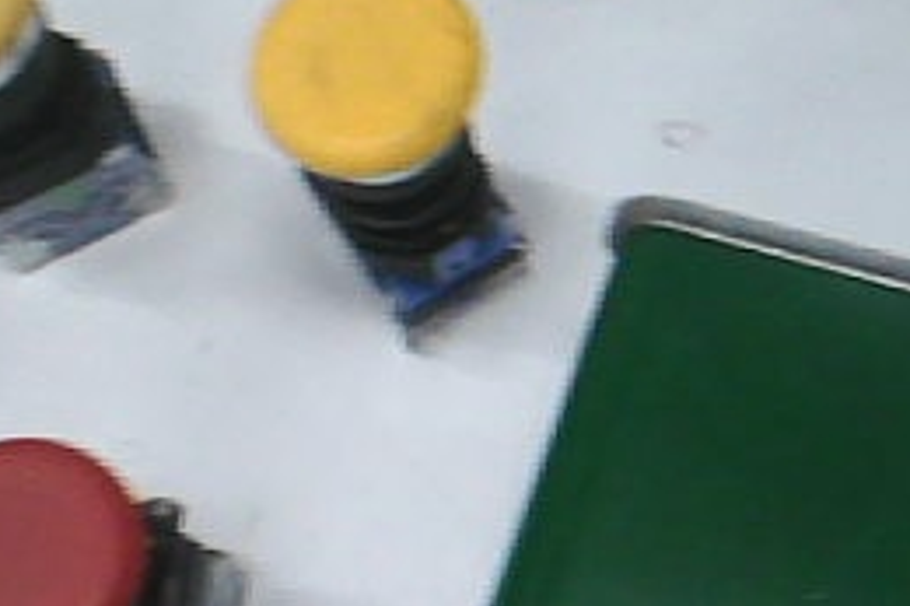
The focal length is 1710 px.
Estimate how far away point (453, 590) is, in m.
0.328
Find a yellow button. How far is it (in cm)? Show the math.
Location: (372, 54)
Edges: (253, 70), (481, 70)
Apparent size = 481 − 253 = 228 px
Actual size ≈ 3.6 cm
Depth = focal length × actual size / apparent size = 1710 × 3.6 / 228 = 27.0 cm
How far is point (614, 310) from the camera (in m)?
0.270
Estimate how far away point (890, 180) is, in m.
0.345
